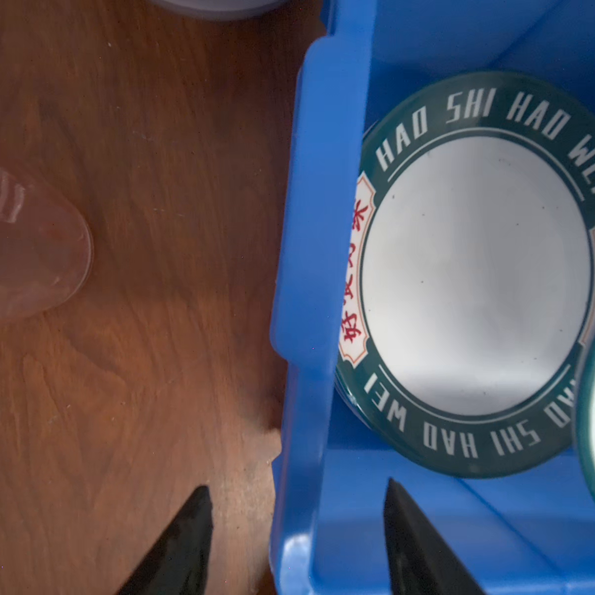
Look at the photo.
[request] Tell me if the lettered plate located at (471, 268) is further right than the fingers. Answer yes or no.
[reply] Yes.
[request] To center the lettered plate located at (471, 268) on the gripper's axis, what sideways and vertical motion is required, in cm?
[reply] right: 10.0, up: 2.2
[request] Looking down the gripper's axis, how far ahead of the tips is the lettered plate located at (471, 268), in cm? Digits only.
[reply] 11.8
